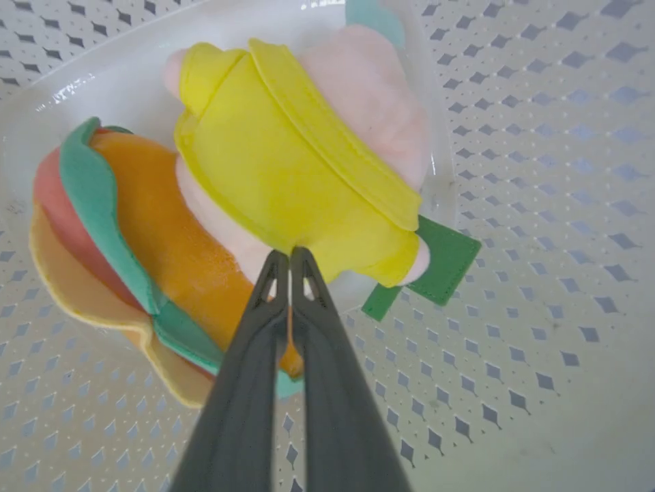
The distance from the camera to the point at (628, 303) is 13 cm.
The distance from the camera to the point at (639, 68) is 10 cm.
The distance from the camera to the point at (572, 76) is 12 cm.
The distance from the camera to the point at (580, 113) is 13 cm.
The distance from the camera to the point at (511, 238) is 18 cm.
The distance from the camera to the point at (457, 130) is 19 cm.
